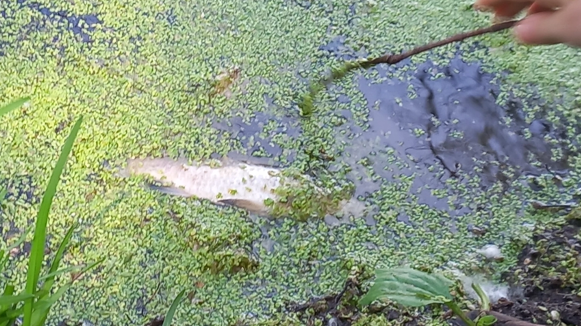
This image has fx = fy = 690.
<question>Can you tell how far the dead fish is from the camera? Round it. Answer in a sentence.</question>
<answer>It's about 30 inches away.</answer>
<question>Can you tell how far the broad green leaf at pixel x=408, y=288 is from the camera? Round it. Answer in a sentence.</question>
<answer>It's about 24 inches away.</answer>
<question>What's the as-the-crow-flies distance from the dead fish at pixel x=223, y=183 to the broad green leaf at pixel x=408, y=288? Round it. Tell me briefly.</question>
<answer>Around 9 inches.</answer>
<question>How much does the dead fish measure along its longest side? Round it. Answer in a sentence.</question>
<answer>I'd say 10 inches.</answer>
